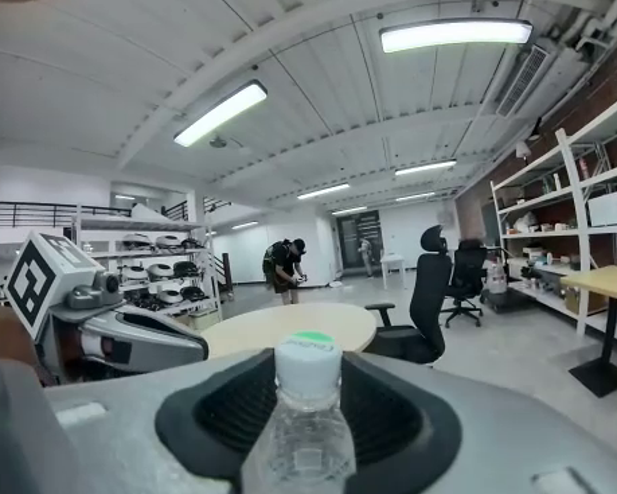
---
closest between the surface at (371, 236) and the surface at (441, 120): the surface at (441, 120)
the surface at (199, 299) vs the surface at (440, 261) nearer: the surface at (440, 261)
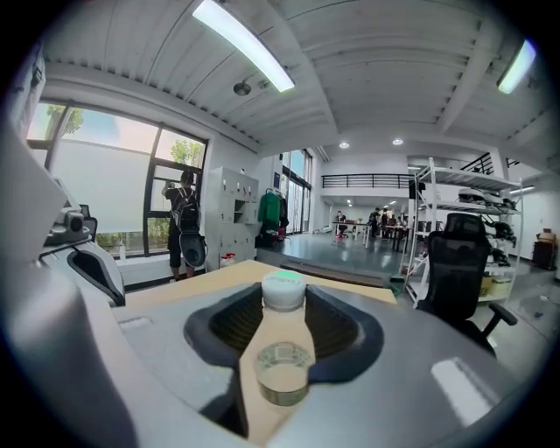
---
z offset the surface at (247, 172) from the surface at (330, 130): 0.74 m
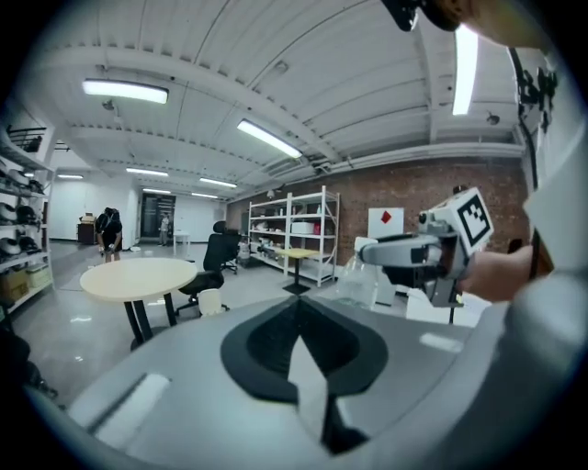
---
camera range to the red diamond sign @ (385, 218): 1.79 m
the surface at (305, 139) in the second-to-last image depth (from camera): 2.29 m
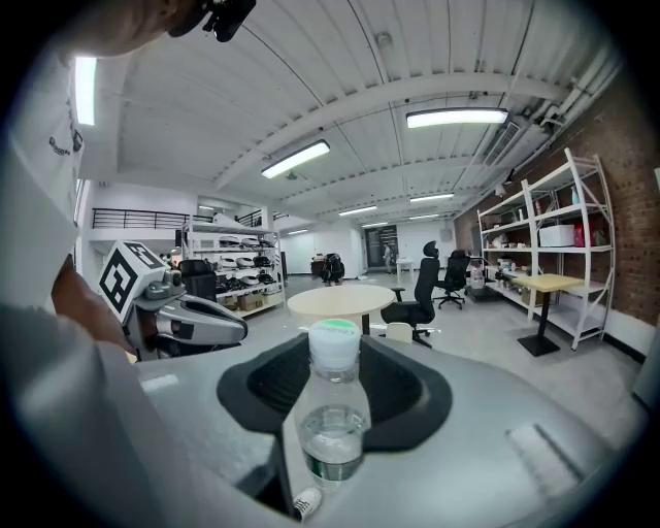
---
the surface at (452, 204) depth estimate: 4.41 m
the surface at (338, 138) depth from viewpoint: 1.93 m
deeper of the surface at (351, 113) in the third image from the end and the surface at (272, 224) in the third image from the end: the surface at (272, 224) in the third image from the end
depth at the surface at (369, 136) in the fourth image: 1.90 m
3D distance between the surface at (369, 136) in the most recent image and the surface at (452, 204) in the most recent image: 4.28 m
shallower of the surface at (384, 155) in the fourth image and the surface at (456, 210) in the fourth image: the surface at (384, 155) in the fourth image
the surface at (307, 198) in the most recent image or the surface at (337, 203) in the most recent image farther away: the surface at (337, 203) in the most recent image
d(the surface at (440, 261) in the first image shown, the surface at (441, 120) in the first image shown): 2.33 m
